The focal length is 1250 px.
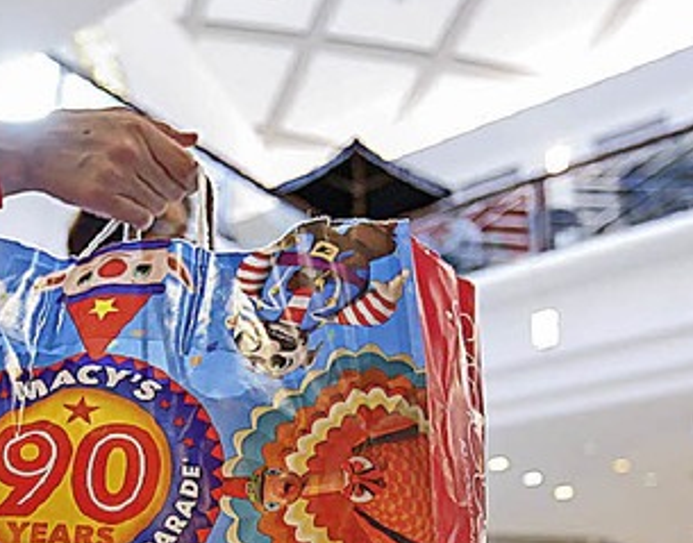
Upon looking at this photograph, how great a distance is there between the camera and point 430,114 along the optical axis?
16213mm

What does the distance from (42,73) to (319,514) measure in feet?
35.6

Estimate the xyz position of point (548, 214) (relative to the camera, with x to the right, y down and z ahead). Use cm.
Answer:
(182, -51, 1167)

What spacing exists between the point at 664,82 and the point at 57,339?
48.7ft

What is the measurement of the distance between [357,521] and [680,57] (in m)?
14.7

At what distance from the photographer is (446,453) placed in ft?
2.14

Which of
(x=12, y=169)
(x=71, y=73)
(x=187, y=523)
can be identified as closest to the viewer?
(x=187, y=523)

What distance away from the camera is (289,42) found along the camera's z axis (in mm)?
14763

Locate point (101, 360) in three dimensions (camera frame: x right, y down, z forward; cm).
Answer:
(-13, 5, 65)

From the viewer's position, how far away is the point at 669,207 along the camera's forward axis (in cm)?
1090

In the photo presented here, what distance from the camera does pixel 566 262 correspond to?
36.7 ft

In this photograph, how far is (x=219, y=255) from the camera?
2.26ft

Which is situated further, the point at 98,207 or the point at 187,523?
the point at 98,207

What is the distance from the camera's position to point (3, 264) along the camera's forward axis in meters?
0.70

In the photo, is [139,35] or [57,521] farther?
[139,35]

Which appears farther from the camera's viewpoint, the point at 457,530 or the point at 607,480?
the point at 607,480

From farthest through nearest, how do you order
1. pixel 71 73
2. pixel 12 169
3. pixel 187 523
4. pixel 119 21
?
pixel 119 21, pixel 71 73, pixel 12 169, pixel 187 523

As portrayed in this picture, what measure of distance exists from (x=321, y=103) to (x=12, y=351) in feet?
50.2

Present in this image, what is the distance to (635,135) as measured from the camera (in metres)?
15.1

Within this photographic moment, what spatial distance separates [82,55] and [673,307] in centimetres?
604

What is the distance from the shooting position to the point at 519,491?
1446 centimetres

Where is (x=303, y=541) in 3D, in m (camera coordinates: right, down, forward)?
(-0.02, 0.13, 0.59)

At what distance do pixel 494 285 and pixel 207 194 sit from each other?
10.9 metres
